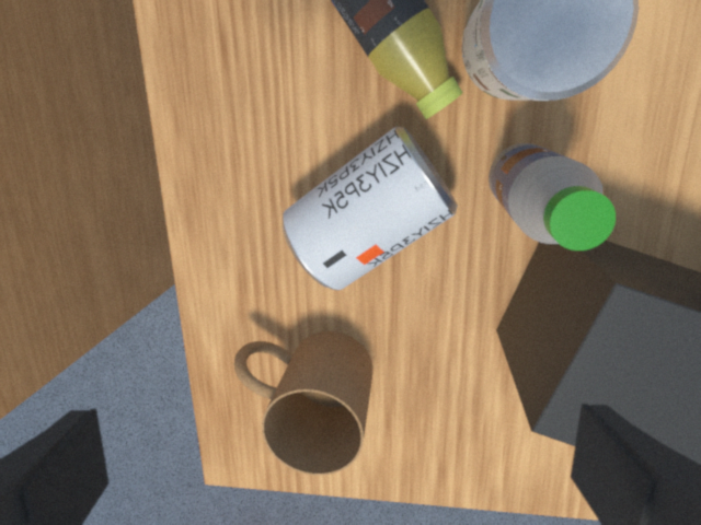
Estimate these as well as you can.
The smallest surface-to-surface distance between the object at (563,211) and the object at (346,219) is 28 mm.
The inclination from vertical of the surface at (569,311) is 0°.
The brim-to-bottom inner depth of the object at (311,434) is 83 mm.
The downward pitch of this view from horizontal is 69°.
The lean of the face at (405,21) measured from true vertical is 74°.
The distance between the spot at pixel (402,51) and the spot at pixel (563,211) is 147 mm.
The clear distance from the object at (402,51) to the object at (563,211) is 54 mm.
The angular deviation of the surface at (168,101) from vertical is 90°.
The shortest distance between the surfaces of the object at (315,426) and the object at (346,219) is 60 mm.
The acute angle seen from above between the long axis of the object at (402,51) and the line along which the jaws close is 54°.
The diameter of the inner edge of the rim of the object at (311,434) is 74 mm.
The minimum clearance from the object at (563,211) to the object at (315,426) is 170 mm.
